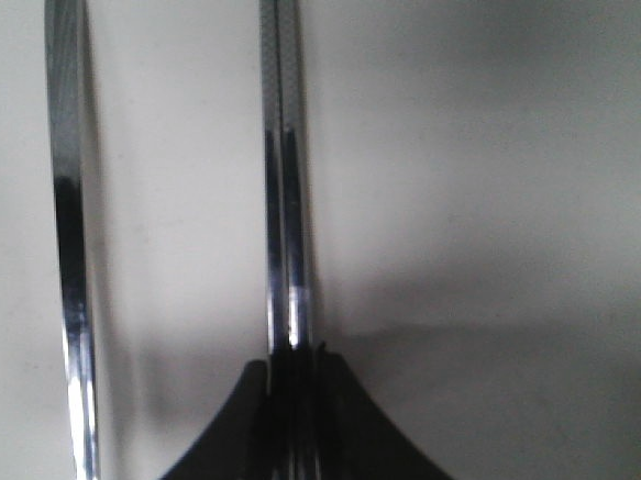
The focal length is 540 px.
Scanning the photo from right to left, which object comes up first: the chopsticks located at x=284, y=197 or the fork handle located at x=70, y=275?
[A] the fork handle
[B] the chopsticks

[B]

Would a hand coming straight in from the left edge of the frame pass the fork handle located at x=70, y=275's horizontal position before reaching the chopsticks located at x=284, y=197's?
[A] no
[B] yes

[B]

